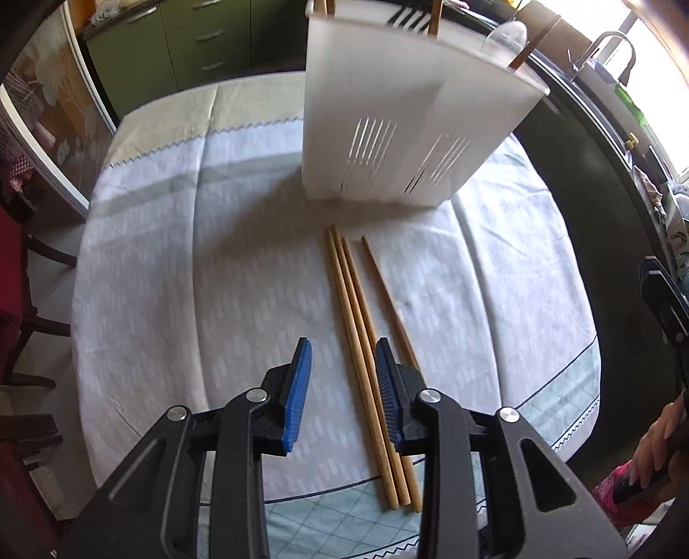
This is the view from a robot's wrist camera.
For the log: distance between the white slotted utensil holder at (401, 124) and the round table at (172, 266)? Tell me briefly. The distance is about 0.199 meters.
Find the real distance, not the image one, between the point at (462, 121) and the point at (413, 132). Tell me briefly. Somewhere around 0.033 meters.
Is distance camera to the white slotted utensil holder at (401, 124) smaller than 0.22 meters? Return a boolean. true
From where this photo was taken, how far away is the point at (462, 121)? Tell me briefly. Estimated at 0.128 meters.
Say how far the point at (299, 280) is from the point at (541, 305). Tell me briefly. About 0.256 meters apart.
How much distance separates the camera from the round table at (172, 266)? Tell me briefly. Around 0.185 meters.
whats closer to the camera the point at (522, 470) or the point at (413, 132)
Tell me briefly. The point at (522, 470) sits closer.
